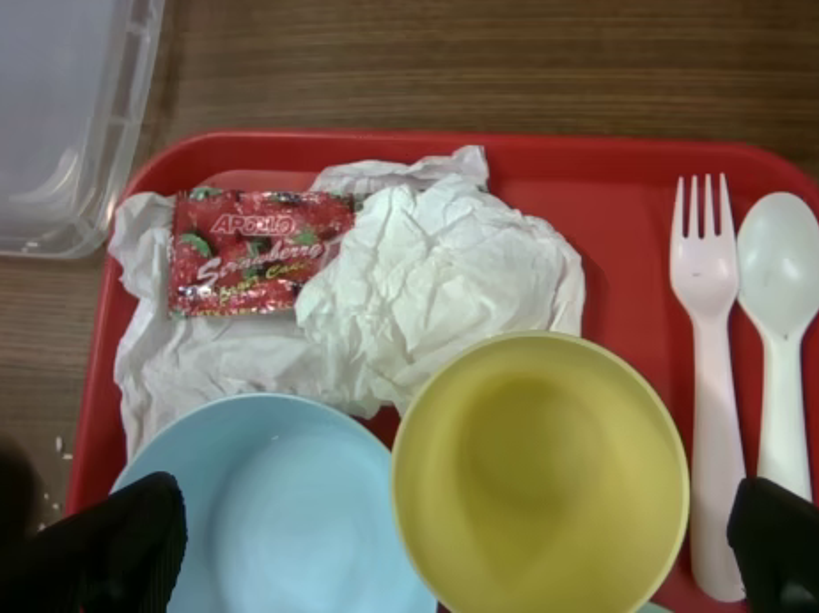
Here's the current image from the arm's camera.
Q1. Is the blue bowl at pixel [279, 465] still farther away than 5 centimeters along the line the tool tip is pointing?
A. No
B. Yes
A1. B

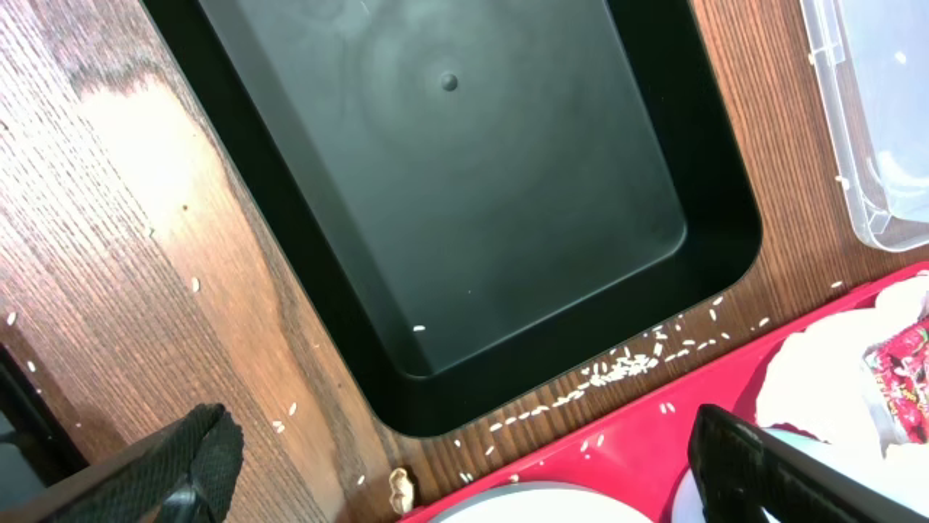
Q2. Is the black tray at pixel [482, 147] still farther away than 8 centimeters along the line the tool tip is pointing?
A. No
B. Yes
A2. B

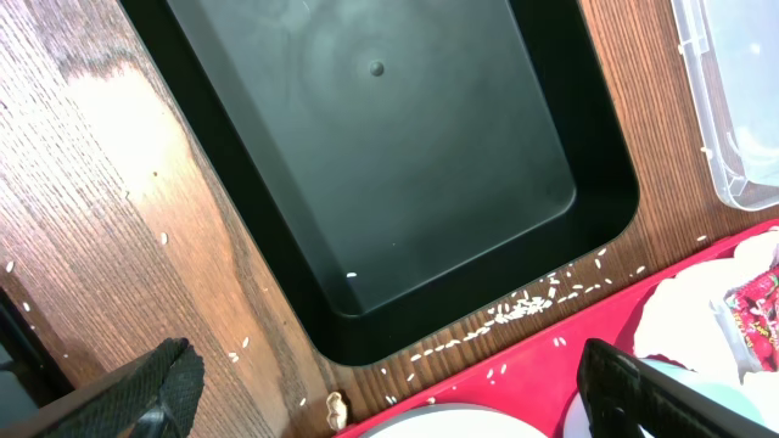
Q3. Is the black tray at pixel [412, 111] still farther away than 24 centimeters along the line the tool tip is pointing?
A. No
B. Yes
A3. A

